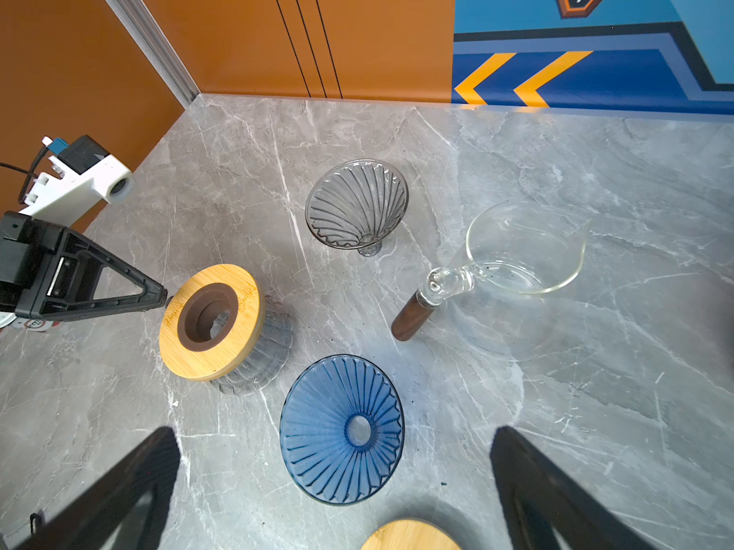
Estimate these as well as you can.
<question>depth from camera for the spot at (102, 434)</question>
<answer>Around 346mm.</answer>
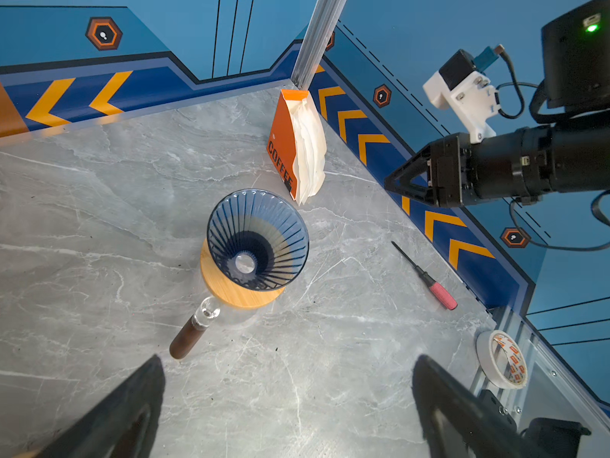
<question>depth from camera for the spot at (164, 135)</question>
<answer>Around 444mm.</answer>
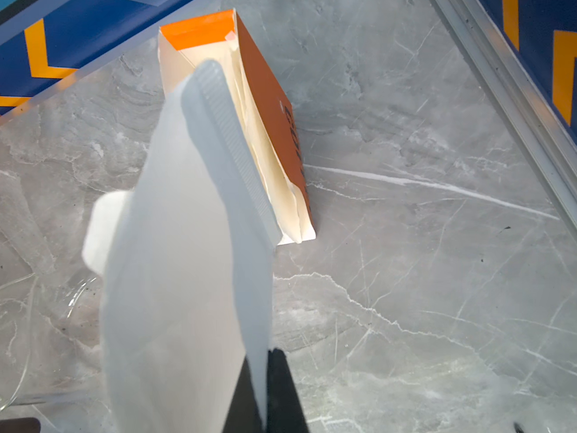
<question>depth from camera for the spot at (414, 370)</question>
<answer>Around 248mm.</answer>
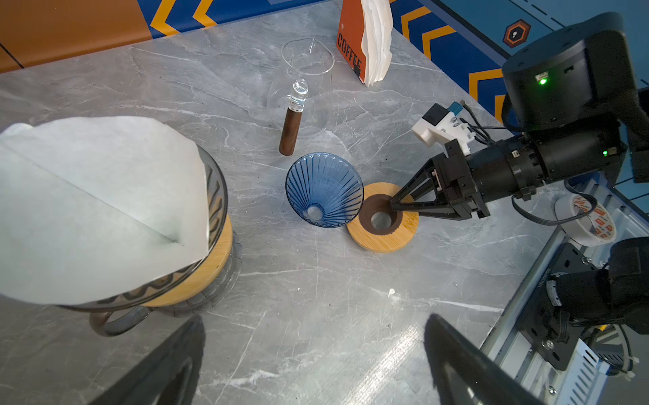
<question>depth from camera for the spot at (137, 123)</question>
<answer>Around 131mm.</answer>
